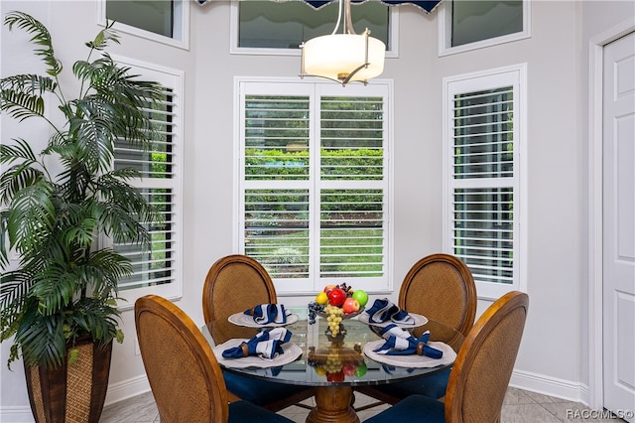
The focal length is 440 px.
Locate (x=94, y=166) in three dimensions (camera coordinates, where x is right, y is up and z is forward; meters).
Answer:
(-1.25, 0.25, 2.46)

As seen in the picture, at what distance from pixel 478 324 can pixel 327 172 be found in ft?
8.12

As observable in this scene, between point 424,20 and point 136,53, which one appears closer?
point 136,53

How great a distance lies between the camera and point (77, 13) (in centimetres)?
298

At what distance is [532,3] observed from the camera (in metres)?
3.32

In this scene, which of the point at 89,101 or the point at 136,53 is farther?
the point at 136,53

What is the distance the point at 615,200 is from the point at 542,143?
2.18 feet

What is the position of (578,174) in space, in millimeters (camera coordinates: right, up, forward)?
(1919, 273, 3215)

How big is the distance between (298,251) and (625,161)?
97.1 inches

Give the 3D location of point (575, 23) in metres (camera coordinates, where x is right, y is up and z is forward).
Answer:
(1.90, 1.38, 3.22)

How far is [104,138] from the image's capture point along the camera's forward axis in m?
2.42

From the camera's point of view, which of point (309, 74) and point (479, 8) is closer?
point (309, 74)

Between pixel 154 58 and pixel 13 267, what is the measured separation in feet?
5.86

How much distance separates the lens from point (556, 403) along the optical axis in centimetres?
315

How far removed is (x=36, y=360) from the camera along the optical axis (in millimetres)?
2369

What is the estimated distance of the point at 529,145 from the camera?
3385 millimetres

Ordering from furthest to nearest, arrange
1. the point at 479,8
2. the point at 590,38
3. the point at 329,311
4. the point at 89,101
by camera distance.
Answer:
the point at 479,8
the point at 590,38
the point at 89,101
the point at 329,311

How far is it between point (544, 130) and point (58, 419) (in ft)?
12.4

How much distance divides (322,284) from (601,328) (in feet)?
6.82

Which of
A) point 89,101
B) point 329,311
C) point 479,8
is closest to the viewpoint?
point 329,311

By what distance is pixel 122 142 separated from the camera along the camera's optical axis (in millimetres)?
3250

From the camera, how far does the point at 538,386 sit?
334 centimetres

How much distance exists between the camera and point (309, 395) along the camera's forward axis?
7.77ft
